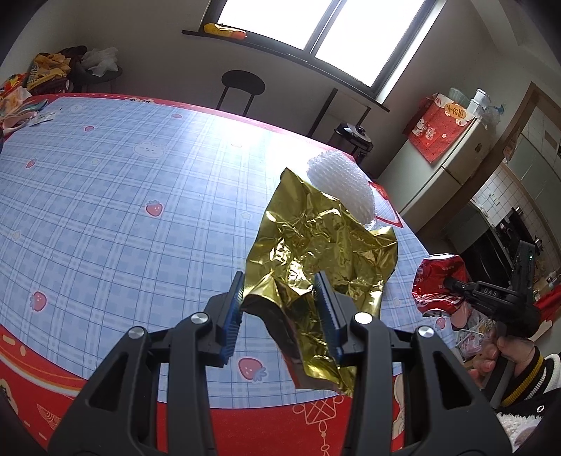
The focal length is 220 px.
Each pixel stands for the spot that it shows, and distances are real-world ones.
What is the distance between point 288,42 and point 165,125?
121.2 centimetres

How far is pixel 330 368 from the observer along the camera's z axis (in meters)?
0.097

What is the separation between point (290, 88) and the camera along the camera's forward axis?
119.7cm

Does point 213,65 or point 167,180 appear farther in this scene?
point 213,65

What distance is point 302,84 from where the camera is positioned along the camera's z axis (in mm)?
1185

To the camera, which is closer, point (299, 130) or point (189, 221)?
point (189, 221)

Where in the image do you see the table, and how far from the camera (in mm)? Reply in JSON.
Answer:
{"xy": [105, 196], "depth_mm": 229}

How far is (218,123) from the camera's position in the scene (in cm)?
48.1

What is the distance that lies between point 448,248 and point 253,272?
11.596ft

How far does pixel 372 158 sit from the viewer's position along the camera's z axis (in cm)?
180.1

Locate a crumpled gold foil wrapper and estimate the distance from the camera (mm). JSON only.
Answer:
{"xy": [316, 239], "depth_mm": 129}

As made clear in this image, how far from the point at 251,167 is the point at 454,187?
1.823 meters

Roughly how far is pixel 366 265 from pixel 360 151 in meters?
1.287

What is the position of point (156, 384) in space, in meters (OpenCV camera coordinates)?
(-0.048, 0.061, 0.055)

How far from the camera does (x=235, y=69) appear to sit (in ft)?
3.033

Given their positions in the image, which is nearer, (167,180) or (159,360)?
(159,360)

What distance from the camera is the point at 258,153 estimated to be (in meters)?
0.450

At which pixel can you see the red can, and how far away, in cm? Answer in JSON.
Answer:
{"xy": [438, 281], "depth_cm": 26.1}

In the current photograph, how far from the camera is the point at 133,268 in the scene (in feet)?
0.641

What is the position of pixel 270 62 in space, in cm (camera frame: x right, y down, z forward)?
(-6.0, -97.6, 102.5)
